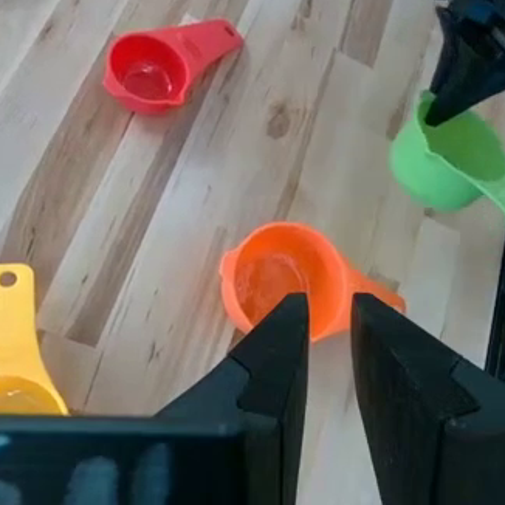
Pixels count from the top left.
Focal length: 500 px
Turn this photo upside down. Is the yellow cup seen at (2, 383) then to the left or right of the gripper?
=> Right.
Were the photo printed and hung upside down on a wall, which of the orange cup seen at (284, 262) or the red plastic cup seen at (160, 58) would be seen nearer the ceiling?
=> The orange cup.
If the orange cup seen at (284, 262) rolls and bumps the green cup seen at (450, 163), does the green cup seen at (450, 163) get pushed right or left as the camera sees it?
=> Right.
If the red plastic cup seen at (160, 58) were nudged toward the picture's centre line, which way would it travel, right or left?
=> Right.
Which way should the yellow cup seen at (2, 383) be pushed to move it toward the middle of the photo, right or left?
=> Right.
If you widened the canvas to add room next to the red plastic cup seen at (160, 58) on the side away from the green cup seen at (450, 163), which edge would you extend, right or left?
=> Left.
